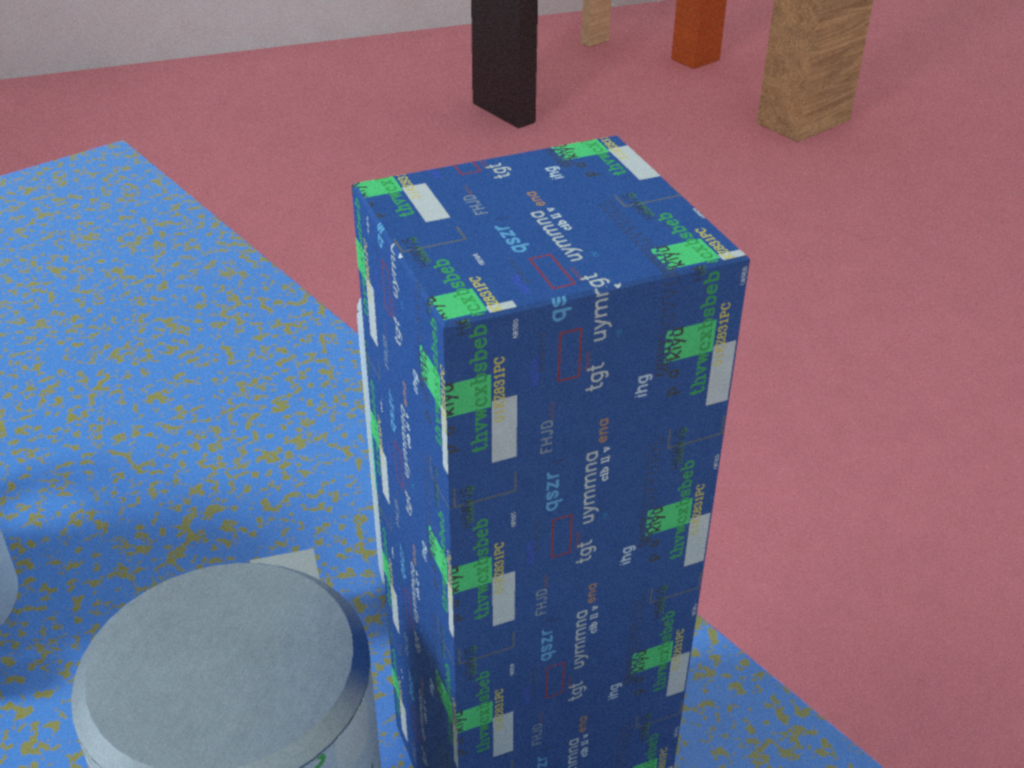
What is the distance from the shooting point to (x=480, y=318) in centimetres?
24.2

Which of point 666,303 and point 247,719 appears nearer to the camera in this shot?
point 666,303

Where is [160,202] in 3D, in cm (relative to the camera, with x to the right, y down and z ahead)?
(-20.8, -10.8, 70.9)

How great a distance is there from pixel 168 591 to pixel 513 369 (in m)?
0.13

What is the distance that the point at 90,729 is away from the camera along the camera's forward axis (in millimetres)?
285

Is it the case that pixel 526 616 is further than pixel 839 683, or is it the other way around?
pixel 839 683

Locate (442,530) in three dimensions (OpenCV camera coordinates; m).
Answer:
(-0.016, 0.034, 0.281)

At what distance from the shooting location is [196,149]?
266.2cm

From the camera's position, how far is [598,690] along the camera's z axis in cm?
33.5

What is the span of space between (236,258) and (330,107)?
7.466 ft

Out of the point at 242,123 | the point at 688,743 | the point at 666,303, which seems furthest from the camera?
the point at 242,123

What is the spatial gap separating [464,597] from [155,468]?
0.27m

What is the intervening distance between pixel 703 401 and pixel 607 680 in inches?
3.77

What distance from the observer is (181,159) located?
8.607 feet

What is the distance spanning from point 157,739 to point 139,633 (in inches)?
1.35

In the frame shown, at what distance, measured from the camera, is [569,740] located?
344 millimetres

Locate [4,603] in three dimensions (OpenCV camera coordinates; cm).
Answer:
(-19.1, 8.3, 45.1)

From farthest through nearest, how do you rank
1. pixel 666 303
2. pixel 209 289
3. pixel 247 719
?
1. pixel 209 289
2. pixel 247 719
3. pixel 666 303

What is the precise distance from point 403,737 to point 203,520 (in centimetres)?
14.2

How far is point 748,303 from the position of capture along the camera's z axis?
2188 millimetres

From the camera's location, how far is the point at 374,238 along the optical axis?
0.910 feet

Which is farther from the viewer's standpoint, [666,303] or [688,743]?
[688,743]

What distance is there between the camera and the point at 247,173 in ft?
8.45
